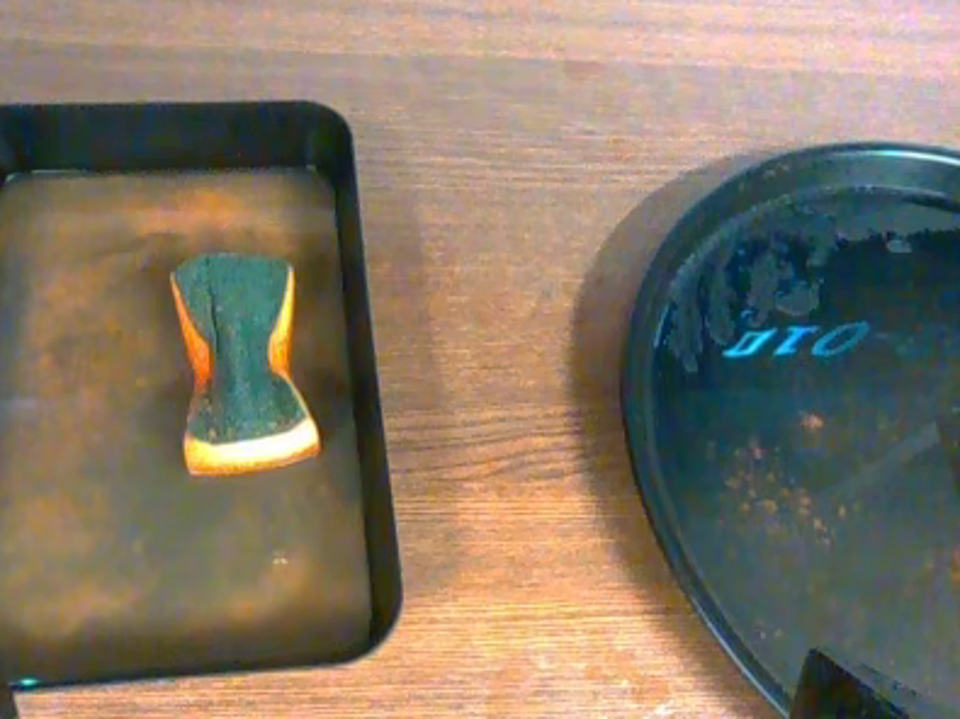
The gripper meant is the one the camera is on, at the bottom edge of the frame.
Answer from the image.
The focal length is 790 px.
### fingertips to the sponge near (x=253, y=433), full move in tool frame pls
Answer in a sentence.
The hand-frame displacement from the fingertips to the sponge near (x=253, y=433) is 2.4 inches to the left, 2.8 inches down and 8.2 inches forward.

